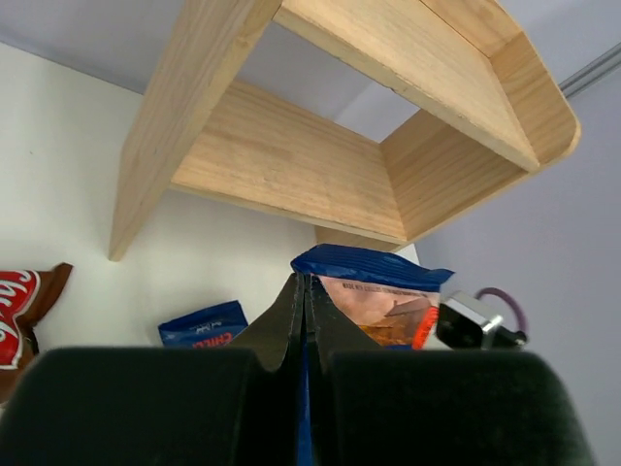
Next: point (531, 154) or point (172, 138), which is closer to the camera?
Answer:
point (172, 138)
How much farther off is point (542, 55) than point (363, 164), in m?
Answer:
0.134 m
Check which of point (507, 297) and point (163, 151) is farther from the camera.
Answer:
point (507, 297)
